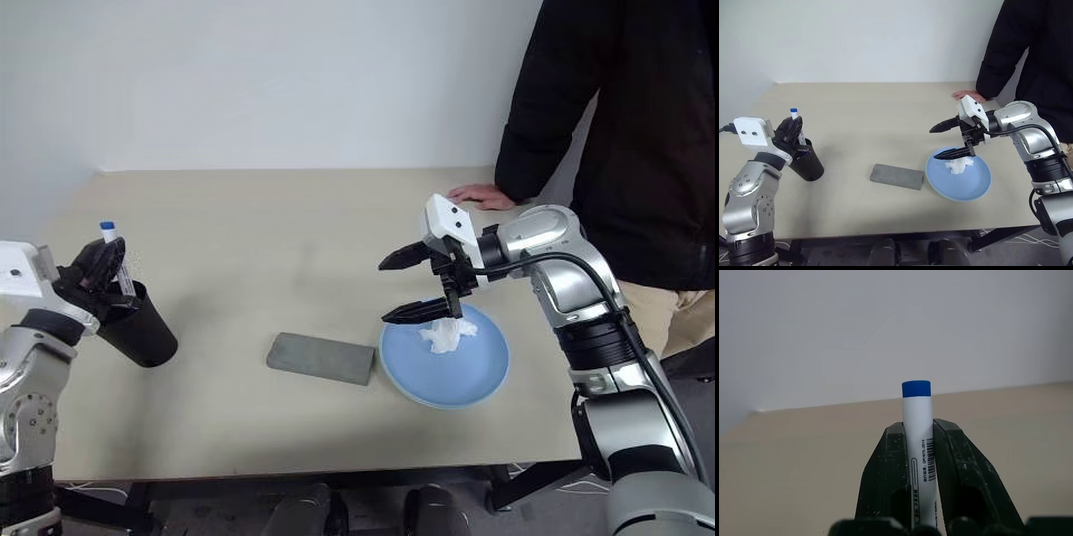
Q: Range to the spot at pixel (x=928, y=453)? No need to be exact.
A: 9 centimetres
Q: From the camera, how far is the white blue-capped marker at (x=917, y=437)? No need to be exact.
A: 9 centimetres
Q: If you stretched a string from the spot at pixel (x=955, y=431) straight to the spot at pixel (x=921, y=482), how long would it be? No need to be exact.
A: 3 centimetres
Q: I want to know how far the spot at pixel (x=944, y=509) is from the camera. No need to be exact.
A: 7 centimetres
